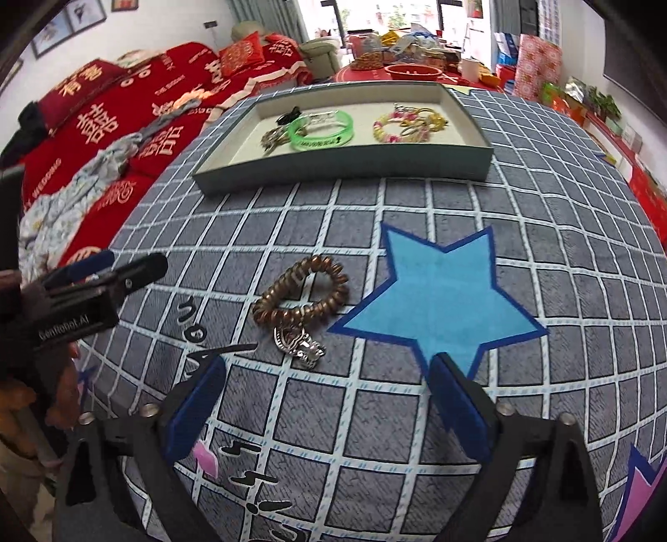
Q: How far is it from pixel (185, 193) over to pixel (222, 275) (inches)? A rough figure will do. Write numbers in words.
A: seven inches
Q: How far is it from pixel (300, 425) over to pixel (441, 309) (inches)? A rough figure will do. Write numbers in words.
A: four inches
Q: How far is it from pixel (153, 104) over to pixel (174, 360) (inches)? A rough figure will do. Write numbers in words.
A: sixty-nine inches
Q: Could you figure out which of pixel (222, 275) and pixel (153, 104) is farther away?
A: pixel (153, 104)
Q: Do you think pixel (441, 309) or pixel (387, 95) is closer to the camera?
A: pixel (441, 309)
Q: Work out how far pixel (185, 193) is from the camera's viewpoint. Measure in inches. A rough figure will do. Write numbers in words.
A: eleven inches
Q: distance from camera to pixel (174, 360) (inches)? A rough figure will do. Write numbers in words.
A: six inches
